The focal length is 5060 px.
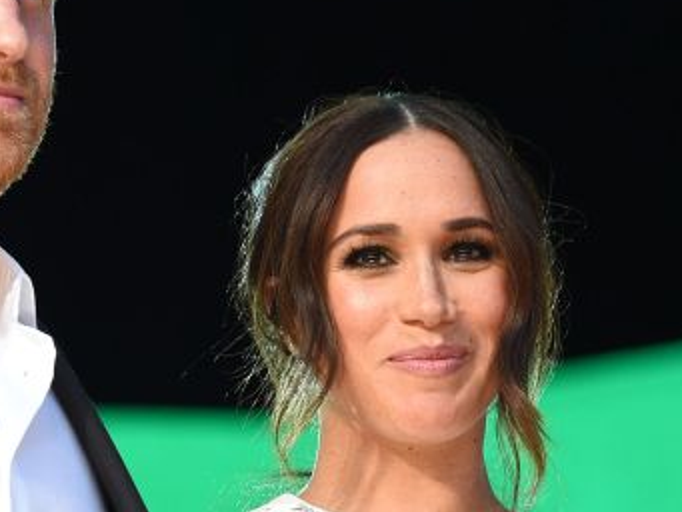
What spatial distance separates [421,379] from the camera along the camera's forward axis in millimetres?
4972

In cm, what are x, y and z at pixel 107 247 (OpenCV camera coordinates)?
(-38, -1, 828)

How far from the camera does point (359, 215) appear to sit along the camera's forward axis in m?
5.11

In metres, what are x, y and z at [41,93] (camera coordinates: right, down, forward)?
(-0.25, -0.14, 4.20)

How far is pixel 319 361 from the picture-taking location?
515 cm

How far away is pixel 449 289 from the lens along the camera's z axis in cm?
502

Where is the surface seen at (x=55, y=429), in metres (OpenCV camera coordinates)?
(-0.25, 0.15, 4.33)

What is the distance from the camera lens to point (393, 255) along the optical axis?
200 inches

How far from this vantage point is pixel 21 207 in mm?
8145

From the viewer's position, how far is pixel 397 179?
5120 millimetres

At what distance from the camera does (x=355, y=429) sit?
17.0 ft

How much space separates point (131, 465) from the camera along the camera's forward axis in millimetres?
8097
